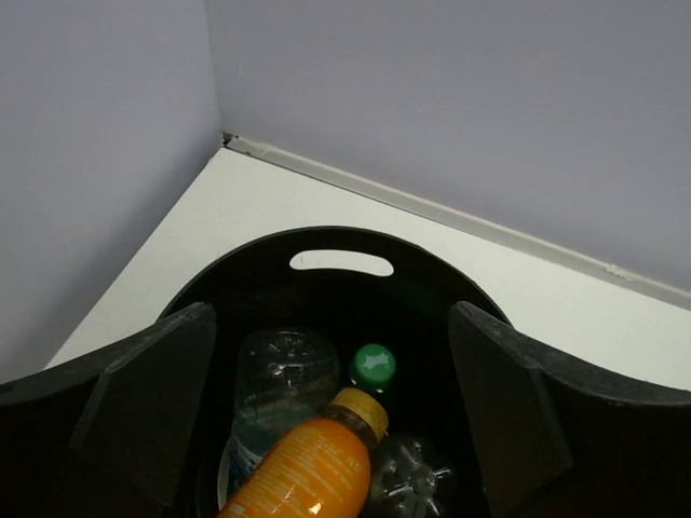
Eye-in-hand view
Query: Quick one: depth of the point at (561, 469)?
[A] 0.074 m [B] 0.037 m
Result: A
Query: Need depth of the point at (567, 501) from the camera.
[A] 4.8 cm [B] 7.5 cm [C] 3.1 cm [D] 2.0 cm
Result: B
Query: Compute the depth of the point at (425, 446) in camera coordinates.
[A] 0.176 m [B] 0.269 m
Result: B
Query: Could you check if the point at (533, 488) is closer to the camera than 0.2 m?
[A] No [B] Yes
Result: B
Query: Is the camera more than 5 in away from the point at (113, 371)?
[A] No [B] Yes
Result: A
